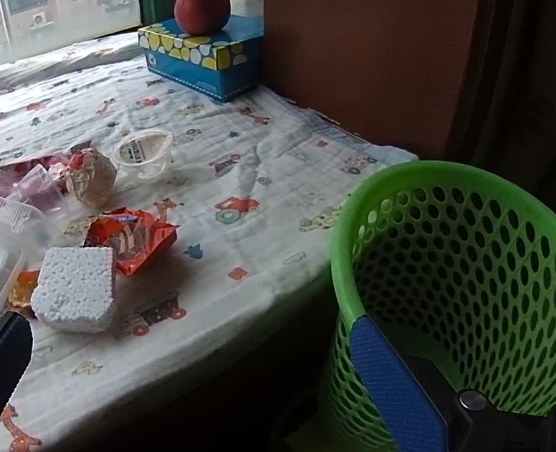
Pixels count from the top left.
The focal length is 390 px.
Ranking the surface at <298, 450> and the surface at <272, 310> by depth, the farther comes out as the surface at <298, 450>.
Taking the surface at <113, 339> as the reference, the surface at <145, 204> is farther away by 0.122 meters.
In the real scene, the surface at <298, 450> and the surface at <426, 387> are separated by 0.367 meters, point to point.
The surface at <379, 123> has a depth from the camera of 0.462 meters.
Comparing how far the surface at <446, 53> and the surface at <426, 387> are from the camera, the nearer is the surface at <426, 387>.
